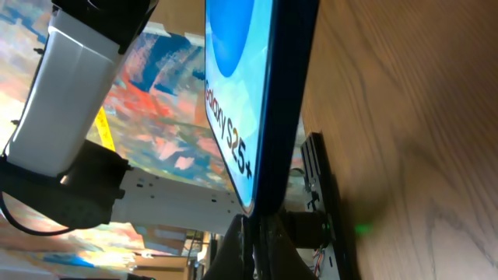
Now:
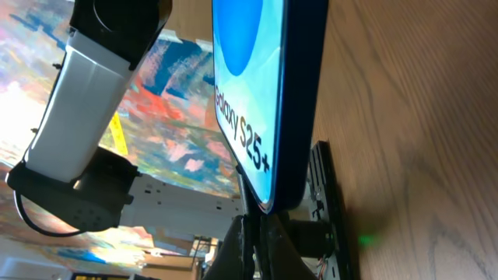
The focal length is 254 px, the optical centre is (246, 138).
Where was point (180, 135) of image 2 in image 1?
[170, 132]
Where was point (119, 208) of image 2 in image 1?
[110, 203]
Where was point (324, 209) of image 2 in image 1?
[319, 200]
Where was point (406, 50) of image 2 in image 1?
[398, 38]
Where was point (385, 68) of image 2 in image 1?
[377, 56]
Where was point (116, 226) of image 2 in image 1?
[107, 223]
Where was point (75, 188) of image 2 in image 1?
[62, 183]
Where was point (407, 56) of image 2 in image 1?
[399, 43]
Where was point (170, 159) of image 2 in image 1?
[159, 157]
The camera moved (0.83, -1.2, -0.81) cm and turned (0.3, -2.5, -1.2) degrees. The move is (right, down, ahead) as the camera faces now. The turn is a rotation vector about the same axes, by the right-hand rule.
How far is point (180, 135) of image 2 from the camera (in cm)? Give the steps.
In image 1: (170, 132)
Lens distortion: small
With the camera's turn undone = (170, 132) rotated by (-0.3, 2.5, 1.2) degrees = (182, 132)
Disparity in y = 132 − 135 = -3 px, too small to triangulate
Estimated depth ≈ 118.5 cm
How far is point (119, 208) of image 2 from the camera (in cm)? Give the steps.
In image 1: (110, 203)
Lens distortion: small
With the camera's turn undone = (110, 203) rotated by (-0.3, 2.5, 1.2) degrees = (122, 200)
Disparity in y = 200 − 208 = -8 px, too small to triangulate
Estimated depth ≈ 32.8 cm
